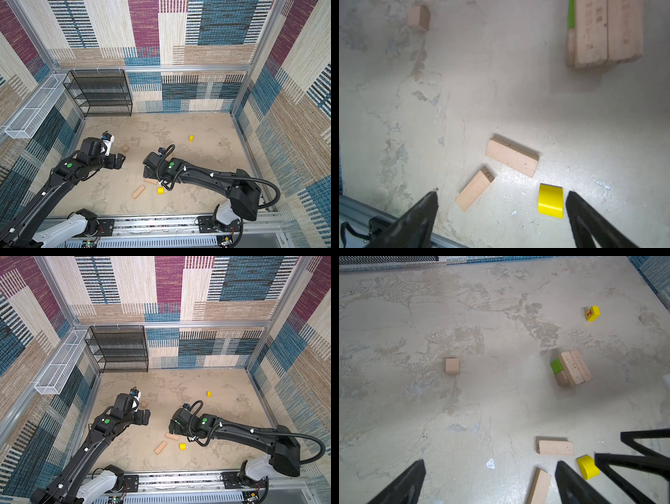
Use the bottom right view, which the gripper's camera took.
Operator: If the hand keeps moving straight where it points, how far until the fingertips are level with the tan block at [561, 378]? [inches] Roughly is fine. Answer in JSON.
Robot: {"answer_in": 9}
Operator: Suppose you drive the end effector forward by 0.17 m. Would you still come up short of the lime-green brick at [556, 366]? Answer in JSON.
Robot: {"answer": true}
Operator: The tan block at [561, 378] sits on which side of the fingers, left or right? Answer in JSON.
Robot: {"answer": "right"}
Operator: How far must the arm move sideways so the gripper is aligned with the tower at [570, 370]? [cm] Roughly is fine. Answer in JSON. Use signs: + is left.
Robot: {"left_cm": -19}
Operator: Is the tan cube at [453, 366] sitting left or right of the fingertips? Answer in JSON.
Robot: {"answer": "left"}
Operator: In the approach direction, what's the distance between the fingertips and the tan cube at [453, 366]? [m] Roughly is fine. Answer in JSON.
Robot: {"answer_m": 0.23}
